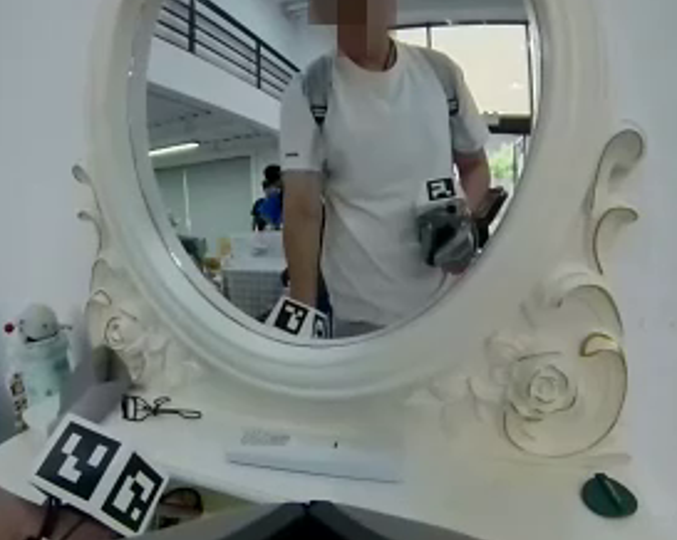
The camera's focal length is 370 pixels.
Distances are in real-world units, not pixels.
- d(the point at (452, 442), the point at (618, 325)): 196 millimetres
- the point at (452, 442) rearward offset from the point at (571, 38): 93 millimetres
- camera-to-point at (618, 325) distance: 293 millimetres
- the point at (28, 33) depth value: 431 millimetres
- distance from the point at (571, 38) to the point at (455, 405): 343 millimetres
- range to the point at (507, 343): 325 millimetres
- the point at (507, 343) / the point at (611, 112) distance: 215 millimetres
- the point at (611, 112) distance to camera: 265 millimetres
